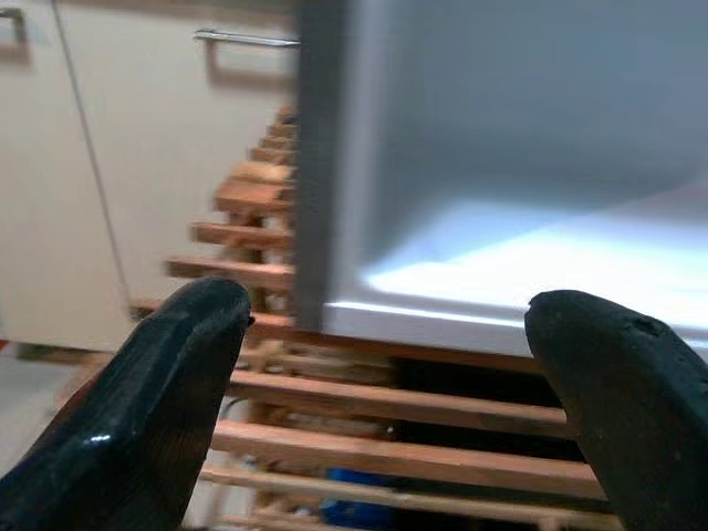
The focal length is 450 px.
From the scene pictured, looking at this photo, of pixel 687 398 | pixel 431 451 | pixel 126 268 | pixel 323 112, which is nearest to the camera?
pixel 687 398

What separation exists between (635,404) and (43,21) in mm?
747

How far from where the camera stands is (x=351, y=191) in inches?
8.63

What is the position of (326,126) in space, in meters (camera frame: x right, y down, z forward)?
(-0.012, -0.057, 0.191)

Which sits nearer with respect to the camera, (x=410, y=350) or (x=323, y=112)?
(x=323, y=112)

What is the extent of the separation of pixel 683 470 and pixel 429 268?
0.182 m

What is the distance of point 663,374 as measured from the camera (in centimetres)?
6.4

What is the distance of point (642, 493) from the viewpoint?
70 mm

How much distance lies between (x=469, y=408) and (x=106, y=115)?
0.643 metres

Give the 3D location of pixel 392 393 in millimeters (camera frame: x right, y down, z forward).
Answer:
(19, 69, 234)

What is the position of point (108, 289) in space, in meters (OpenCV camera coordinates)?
(-0.455, 0.052, 0.827)

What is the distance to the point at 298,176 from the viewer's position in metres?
0.200

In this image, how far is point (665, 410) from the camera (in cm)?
6.3

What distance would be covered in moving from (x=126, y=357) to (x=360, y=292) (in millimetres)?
159

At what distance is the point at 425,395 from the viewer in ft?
0.777

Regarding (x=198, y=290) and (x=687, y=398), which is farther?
(x=198, y=290)

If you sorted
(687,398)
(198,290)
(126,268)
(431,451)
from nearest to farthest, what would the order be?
(687,398) → (198,290) → (431,451) → (126,268)

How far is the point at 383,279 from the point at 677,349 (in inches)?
6.42

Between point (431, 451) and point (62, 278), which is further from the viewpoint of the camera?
point (62, 278)

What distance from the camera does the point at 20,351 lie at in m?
0.999

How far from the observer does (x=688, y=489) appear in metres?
0.061

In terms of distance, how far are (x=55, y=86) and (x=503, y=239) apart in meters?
0.653

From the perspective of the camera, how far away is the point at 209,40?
0.565m
